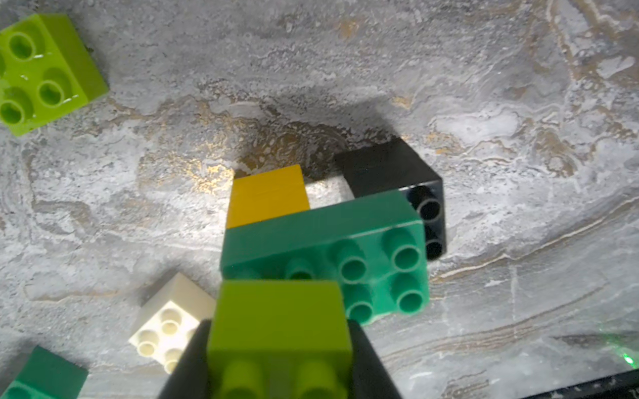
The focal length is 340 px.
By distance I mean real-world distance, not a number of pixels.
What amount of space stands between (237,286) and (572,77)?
0.16 metres

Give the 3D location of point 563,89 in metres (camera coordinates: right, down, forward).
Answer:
(0.104, -0.046, 0.155)

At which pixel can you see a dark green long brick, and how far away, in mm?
(359, 240), 100 mm

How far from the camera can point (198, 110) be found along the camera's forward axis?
0.447 ft

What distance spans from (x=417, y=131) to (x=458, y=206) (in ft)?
0.14

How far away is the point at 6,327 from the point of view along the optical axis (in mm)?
172

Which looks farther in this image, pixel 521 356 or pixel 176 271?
pixel 521 356

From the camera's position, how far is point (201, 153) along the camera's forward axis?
0.14m

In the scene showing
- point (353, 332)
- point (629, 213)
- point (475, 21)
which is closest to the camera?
point (353, 332)

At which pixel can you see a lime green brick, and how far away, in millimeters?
[278,335], 74 millimeters

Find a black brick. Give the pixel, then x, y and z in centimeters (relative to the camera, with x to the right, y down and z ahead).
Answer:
(385,169), at (2.6, -1.2, 13.9)

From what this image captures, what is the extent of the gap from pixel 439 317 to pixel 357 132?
11.5 cm

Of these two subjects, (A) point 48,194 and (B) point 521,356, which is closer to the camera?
(A) point 48,194

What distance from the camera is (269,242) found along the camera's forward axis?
0.10 meters

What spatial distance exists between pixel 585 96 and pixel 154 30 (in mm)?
184

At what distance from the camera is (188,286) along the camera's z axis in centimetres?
17.0

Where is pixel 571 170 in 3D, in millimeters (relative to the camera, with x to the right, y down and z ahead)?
(117, -14, 174)

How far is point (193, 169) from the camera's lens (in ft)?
0.48

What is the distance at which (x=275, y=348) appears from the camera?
72 millimetres

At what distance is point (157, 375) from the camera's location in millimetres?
201

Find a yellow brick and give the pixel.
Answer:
(268,196)
